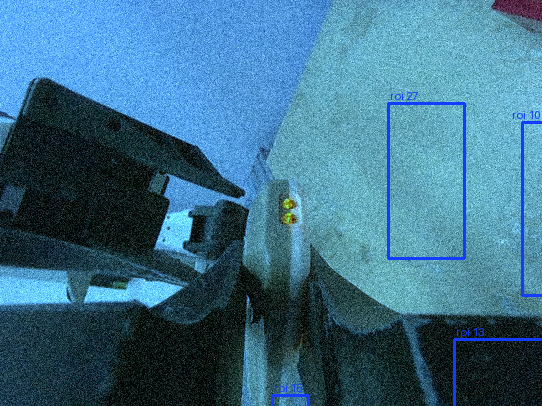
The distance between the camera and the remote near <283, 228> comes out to one hundred seven millimetres.
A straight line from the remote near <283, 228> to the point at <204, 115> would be six hundred nineteen millimetres long.
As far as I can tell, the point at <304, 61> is six hundred fifty-five millimetres from the camera.
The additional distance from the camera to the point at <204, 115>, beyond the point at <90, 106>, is four hundred ninety-seven millimetres.
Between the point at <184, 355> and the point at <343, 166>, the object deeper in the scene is the point at <343, 166>.
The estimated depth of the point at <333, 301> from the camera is eighty millimetres.
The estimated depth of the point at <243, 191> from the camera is one hundred eighty-seven millimetres.
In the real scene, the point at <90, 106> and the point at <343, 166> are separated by three hundred twenty-seven millimetres, point to point.
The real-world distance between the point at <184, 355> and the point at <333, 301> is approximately forty millimetres.
